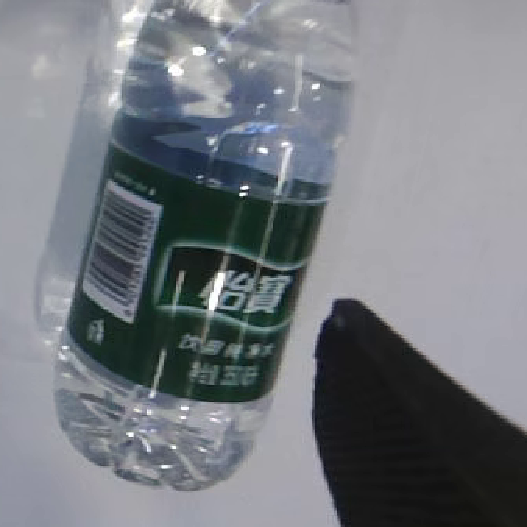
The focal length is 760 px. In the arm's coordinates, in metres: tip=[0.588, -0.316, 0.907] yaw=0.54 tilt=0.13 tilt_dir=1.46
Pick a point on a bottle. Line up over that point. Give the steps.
Bottle: pixel (229, 123)
Where the gripper would land: (117, 169)
Gap right in the picture ≈ 0.026 m
Gap up in the picture ≈ 0.014 m
Picture right, in the arm's axes = (cos(yaw), sin(yaw)) = (cos(0.54), sin(0.54)) = (0.858, 0.514)
Picture up, in the arm's axes = (-sin(yaw), cos(yaw)) = (-0.514, 0.858)
Move = gap right × picture right + gap up × picture up = 0.026 × (0.858, 0.514) + 0.014 × (-0.514, 0.858) = (0.015, 0.025) m
Target = tip + move = (0.588, -0.316) + (0.015, 0.025) = (0.603, -0.291) m
Distance to move = √(0.015² + 0.025²) = 0.029 m
Lined up to begin with (within 0.02 m)? 0.029 ≥ 0.02, so no
